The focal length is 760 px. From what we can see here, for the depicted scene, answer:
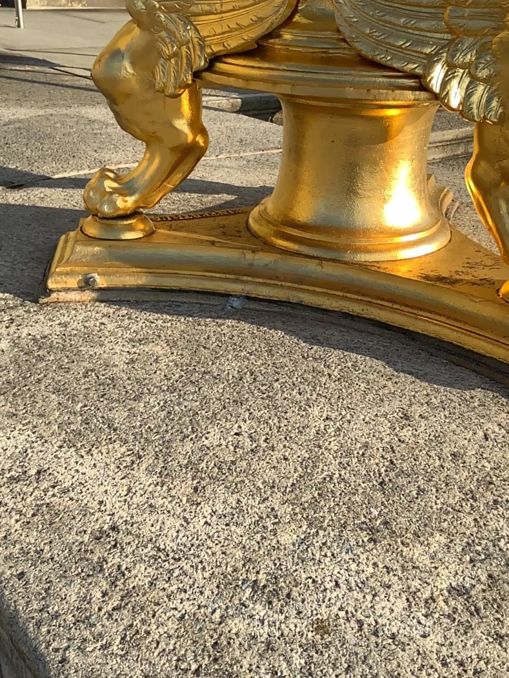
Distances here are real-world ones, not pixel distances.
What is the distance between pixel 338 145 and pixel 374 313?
25 centimetres

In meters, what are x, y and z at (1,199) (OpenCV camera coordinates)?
(-0.49, -0.27, 1.52)

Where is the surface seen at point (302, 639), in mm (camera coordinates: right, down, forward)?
(36, 224, 563)

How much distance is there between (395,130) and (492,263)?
0.23m

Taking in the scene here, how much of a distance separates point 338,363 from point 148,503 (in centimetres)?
34

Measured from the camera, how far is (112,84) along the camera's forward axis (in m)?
1.06

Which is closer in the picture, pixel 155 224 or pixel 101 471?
pixel 101 471

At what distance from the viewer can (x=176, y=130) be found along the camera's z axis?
109 cm

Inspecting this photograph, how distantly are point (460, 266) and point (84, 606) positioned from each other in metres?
0.69

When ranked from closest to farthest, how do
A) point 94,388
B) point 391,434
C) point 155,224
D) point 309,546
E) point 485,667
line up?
1. point 485,667
2. point 309,546
3. point 391,434
4. point 94,388
5. point 155,224

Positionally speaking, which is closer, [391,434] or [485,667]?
[485,667]

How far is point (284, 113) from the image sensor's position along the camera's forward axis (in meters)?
1.13

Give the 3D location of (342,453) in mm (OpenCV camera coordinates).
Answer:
(90, 117, 776)

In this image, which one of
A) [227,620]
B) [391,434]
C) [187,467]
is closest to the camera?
[227,620]

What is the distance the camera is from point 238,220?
1194 millimetres

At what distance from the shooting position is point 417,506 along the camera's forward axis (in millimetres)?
703

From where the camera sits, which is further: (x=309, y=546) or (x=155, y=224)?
(x=155, y=224)

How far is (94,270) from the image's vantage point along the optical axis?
1.12 m

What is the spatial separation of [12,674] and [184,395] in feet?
2.26

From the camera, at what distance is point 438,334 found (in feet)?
3.23

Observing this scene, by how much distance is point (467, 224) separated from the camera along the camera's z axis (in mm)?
1410

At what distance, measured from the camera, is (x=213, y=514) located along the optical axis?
689 millimetres

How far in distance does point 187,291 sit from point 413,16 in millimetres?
476
